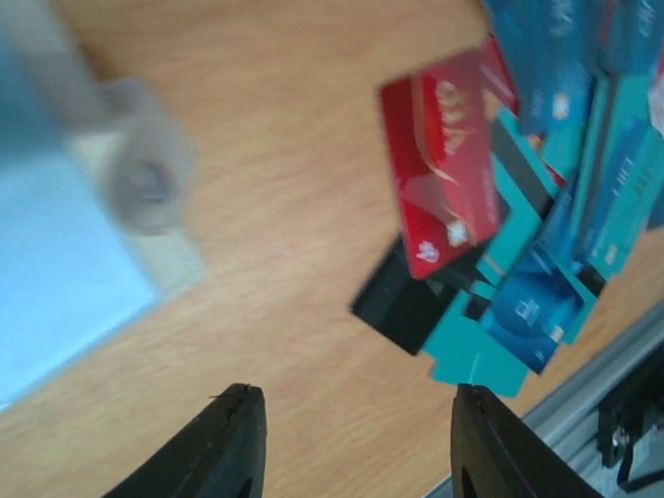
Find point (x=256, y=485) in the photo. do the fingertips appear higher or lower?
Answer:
Higher
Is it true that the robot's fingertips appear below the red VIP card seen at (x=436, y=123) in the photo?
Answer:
Yes
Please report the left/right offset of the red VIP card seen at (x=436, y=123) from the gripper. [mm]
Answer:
Right by 30 millimeters
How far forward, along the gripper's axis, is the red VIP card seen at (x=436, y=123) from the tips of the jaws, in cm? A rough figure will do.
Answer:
Around 14 centimeters
